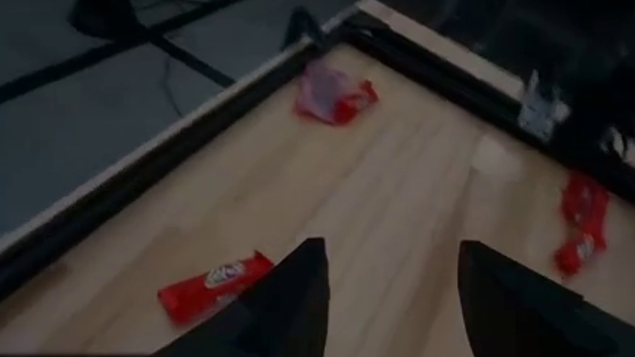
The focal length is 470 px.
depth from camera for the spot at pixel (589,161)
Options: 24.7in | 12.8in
24.7in

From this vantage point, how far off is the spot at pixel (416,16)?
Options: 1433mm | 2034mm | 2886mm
2886mm

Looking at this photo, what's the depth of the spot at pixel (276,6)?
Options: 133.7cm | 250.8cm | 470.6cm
250.8cm

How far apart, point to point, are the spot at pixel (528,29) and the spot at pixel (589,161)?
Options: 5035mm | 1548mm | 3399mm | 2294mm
2294mm

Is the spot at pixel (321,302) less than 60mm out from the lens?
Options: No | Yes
No

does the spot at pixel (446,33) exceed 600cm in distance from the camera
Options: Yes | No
No

